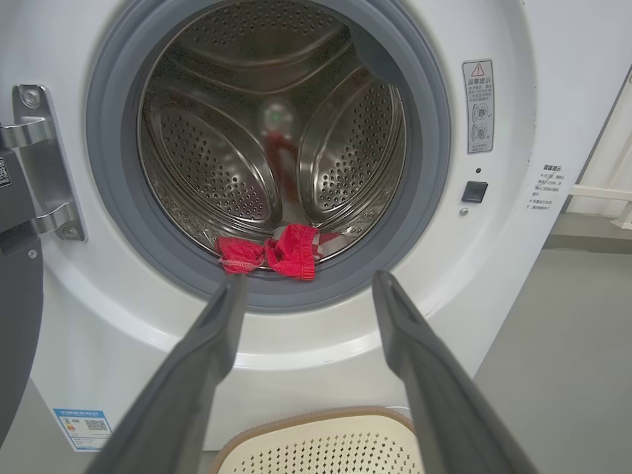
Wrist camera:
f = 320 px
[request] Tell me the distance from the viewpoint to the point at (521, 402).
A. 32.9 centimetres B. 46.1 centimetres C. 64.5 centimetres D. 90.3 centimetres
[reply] C
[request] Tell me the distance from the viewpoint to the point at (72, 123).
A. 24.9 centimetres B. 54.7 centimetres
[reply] A
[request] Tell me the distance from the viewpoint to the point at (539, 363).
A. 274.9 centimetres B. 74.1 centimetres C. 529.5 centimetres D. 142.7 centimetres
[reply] B
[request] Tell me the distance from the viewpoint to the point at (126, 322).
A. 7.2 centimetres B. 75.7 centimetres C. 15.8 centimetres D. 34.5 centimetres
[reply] D
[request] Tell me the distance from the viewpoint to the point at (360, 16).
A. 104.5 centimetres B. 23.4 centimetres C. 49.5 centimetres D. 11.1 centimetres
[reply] B
